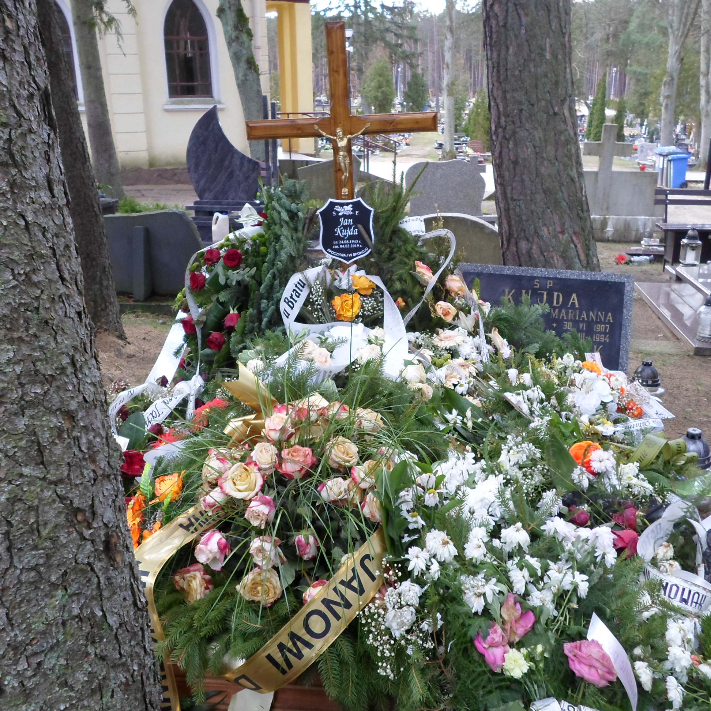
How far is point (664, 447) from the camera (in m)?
2.35
